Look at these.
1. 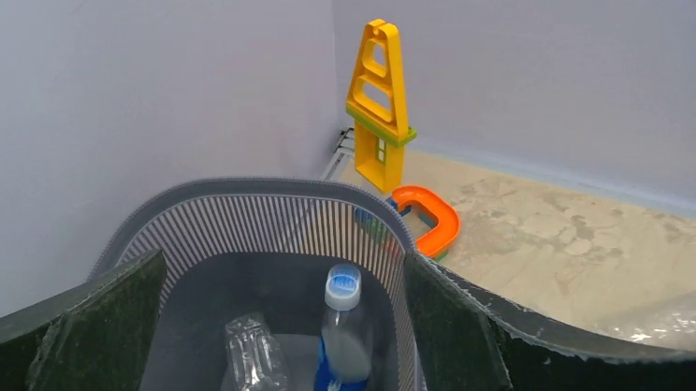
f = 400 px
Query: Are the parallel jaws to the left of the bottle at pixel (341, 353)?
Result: yes
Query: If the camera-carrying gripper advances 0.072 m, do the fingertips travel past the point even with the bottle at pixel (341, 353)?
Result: yes
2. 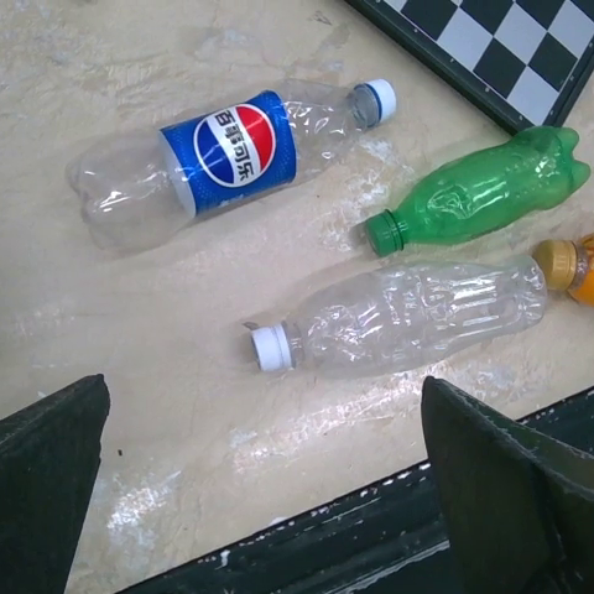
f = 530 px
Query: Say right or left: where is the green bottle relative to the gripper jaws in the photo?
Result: right
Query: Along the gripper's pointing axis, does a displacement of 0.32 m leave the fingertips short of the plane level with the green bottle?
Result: no
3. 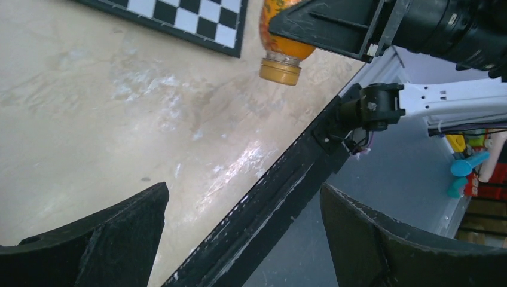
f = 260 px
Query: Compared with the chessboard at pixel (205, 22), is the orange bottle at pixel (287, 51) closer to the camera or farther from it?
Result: closer
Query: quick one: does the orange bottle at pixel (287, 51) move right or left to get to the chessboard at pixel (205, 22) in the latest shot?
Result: left
